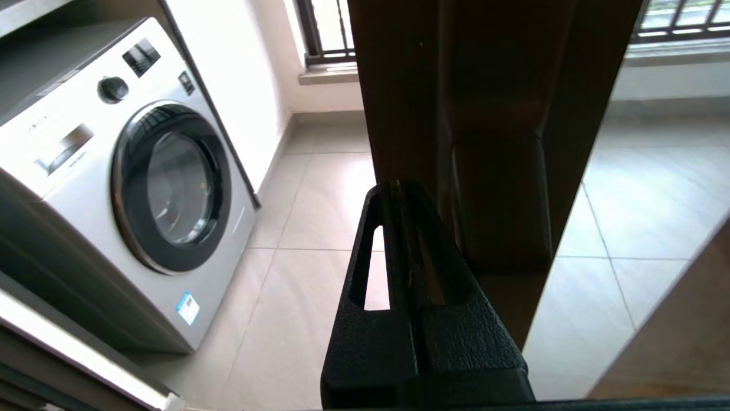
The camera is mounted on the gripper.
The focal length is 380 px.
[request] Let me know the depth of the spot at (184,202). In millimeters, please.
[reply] ~1131 mm.
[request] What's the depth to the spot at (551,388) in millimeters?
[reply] ~1029 mm.
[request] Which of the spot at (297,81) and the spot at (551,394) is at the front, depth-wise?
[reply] The spot at (551,394).
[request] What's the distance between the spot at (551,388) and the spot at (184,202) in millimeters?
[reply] ~1168 mm.
